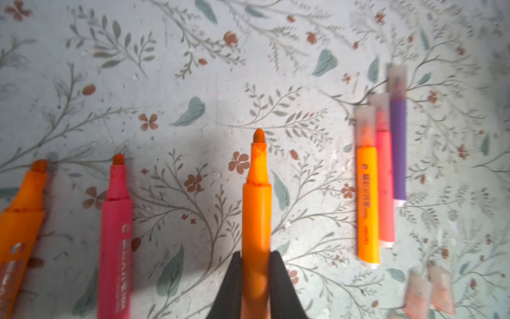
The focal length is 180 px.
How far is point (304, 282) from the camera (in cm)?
14.5
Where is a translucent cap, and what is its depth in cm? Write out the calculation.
Pixel: (364, 113)
Edge pixels: (364, 107), (364, 147)
Apparent span = 147 - 107 = 40 px
True span ≈ 3.5 cm
Distance = focal length · true span / apparent span = 180 · 3.5 / 40 = 15.8 cm
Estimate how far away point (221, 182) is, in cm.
13.3
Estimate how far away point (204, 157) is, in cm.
13.1
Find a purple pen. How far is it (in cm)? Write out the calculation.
Pixel: (397, 73)
Edge pixels: (397, 65), (397, 206)
Apparent span = 206 - 65 = 141 px
True span ≈ 13.4 cm
Distance = focal length · true span / apparent span = 180 · 13.4 / 141 = 17.1 cm
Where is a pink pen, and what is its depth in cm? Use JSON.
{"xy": [114, 294], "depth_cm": 10.2}
